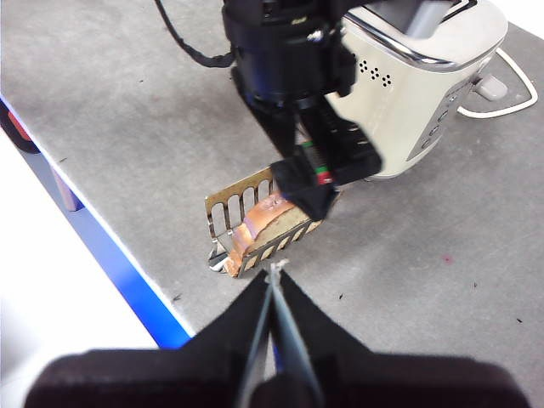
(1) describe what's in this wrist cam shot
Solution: A black robot arm is reaching over a grey tabletop to a slotted metal rack with a pinkish-orange strip in it, next to a cream toaster, with the camera's own gripper at the bottom edge.
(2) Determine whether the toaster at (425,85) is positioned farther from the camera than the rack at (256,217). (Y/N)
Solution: Y.
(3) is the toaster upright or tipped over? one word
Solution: Upright
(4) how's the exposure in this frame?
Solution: The tabletop is well lit, but the area at the lower left is blown out to white.
